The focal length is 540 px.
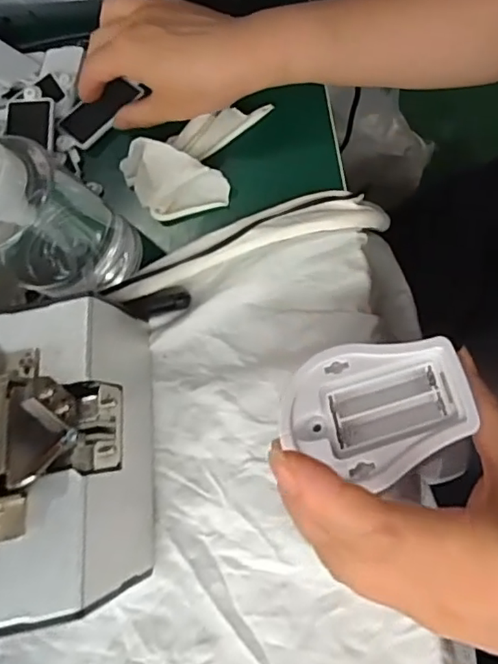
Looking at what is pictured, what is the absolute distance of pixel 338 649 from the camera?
1.061ft

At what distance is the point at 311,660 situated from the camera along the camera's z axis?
1.067 feet

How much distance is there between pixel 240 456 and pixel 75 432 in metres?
0.094

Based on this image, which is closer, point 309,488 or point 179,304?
point 309,488

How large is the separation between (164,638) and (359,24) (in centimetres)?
34.6

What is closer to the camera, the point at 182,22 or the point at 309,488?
the point at 309,488

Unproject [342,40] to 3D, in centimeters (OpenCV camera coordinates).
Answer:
(5.7, -18.4, 30.5)

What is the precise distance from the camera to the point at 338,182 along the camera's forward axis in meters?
0.358

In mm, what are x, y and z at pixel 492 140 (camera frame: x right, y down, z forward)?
(400, -304, 792)

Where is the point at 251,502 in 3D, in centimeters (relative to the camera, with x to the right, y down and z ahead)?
(0.8, 8.0, 34.0)

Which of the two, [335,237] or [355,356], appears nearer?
[355,356]

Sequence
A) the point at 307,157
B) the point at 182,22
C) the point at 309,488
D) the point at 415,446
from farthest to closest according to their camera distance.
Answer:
the point at 307,157 → the point at 182,22 → the point at 415,446 → the point at 309,488

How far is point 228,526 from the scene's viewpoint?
34.3 cm

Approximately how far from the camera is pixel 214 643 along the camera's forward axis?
1.114ft

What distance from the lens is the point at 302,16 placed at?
0.309 meters

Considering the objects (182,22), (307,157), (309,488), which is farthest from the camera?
(307,157)

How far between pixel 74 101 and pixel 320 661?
0.363 metres

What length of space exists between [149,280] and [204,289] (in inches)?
1.31

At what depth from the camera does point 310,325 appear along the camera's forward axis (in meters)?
0.346

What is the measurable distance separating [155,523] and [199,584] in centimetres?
3.7

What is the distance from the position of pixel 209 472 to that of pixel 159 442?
0.108 ft

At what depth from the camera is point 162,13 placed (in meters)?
0.319

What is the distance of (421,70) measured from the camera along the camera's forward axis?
1.051 ft
